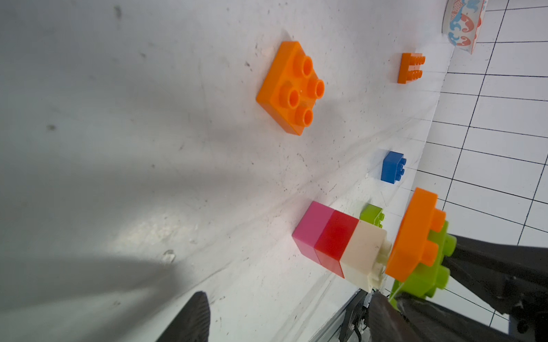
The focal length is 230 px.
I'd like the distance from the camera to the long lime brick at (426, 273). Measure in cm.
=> It's 9.5 cm away.
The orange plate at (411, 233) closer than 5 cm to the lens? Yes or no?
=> No
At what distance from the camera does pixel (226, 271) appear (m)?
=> Pixel (226, 271) sits about 0.123 m away.
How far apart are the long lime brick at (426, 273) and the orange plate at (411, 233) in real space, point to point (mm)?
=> I'd say 18 mm.
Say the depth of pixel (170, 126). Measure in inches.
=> About 3.2 in.
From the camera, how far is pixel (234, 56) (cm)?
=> 9.4 cm, roughly.
